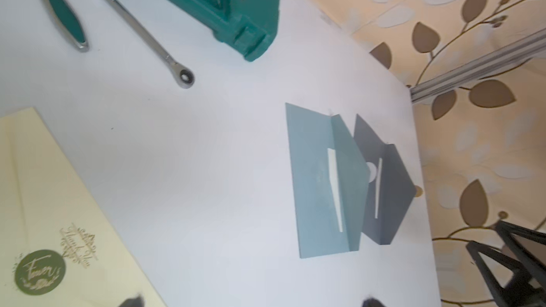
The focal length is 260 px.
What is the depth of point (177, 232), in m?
0.26
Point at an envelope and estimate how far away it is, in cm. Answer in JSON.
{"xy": [3, 248], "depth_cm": 18.7}
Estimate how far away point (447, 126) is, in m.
0.72
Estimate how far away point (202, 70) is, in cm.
32.3
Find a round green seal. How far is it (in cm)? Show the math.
Pixel: (40, 272)
Endpoints: (30, 253), (49, 291)
Size in pixels = sqrt((49 - 30)^2 + (291 - 253)^2) = 42 px
Physical size: about 3.0 cm
Distance = focal length * physical size / size in pixels = 260 * 3.0 / 42 = 18.6 cm
